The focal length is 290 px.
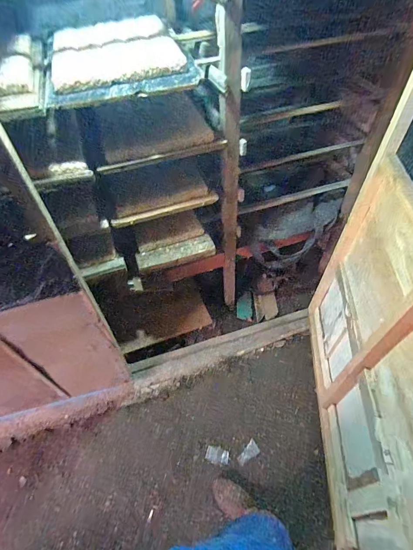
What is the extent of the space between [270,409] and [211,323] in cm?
51.5

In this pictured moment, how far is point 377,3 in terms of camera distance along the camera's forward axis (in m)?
1.04

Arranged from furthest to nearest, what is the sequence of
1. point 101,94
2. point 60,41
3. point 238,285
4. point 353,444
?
point 238,285, point 353,444, point 60,41, point 101,94

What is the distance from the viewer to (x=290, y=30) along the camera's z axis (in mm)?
1199

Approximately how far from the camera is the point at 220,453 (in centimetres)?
126.6

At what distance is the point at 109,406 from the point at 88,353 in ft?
0.93

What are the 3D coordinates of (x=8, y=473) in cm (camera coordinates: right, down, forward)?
(-82.1, 82.3, 121.2)

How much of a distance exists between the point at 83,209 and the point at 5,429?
1132 mm

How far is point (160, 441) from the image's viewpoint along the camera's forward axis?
1.30 meters

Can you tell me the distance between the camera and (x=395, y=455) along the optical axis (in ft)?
2.58

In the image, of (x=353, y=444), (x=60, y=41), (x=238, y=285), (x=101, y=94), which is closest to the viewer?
(x=101, y=94)

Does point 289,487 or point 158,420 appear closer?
point 289,487

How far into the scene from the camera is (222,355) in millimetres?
1578

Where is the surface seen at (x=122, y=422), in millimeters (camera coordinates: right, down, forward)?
(-392, 689, 1369)

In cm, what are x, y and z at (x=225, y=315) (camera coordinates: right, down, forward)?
(10.6, 23.4, 168.3)

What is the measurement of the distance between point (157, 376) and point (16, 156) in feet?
3.97

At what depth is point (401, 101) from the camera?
33.85 inches

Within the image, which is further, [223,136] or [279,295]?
[279,295]

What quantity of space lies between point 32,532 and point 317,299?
1.58m

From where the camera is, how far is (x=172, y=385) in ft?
4.84

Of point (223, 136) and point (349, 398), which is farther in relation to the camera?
point (349, 398)

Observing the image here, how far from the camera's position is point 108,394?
1442 mm

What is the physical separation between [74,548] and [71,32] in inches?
67.96
